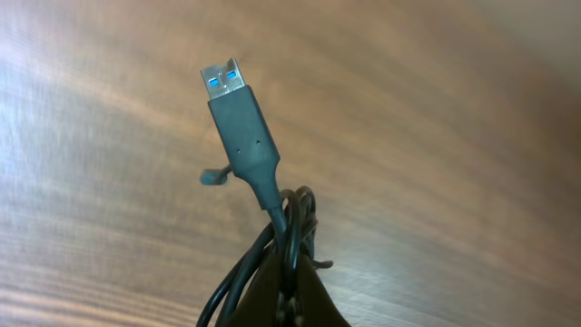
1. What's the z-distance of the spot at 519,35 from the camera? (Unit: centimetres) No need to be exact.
43 centimetres.
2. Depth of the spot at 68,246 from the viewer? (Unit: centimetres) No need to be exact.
18 centimetres.
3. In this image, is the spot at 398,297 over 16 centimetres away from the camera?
Yes.
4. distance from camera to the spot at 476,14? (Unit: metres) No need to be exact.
0.39 metres.
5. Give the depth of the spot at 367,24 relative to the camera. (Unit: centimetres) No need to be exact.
31 centimetres.
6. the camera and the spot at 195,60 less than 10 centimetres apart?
No.
